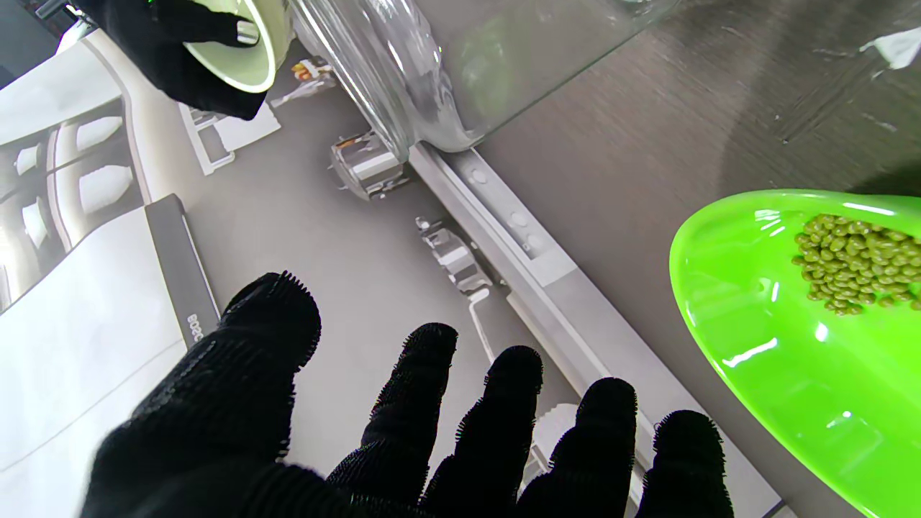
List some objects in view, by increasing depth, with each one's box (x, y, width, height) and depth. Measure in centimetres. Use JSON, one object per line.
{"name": "green bowl", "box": [670, 190, 251, 327], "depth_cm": 19.5}
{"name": "white machine", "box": [0, 44, 217, 473], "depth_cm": 55.9}

